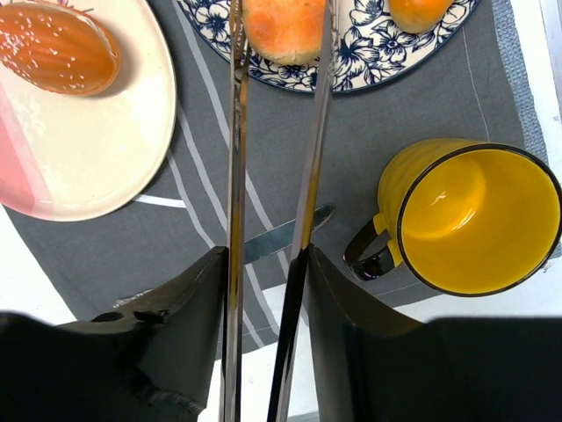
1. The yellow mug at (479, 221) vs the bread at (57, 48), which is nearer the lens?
bread
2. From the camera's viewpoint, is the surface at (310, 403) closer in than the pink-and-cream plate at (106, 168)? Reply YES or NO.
NO
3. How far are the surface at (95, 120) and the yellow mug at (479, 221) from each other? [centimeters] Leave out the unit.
30.2
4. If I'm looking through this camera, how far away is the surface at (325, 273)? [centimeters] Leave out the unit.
10.9
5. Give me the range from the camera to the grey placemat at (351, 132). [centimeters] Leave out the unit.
25.7
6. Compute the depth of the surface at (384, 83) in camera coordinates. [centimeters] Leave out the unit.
24.3
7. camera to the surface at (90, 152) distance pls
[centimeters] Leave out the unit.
27.5
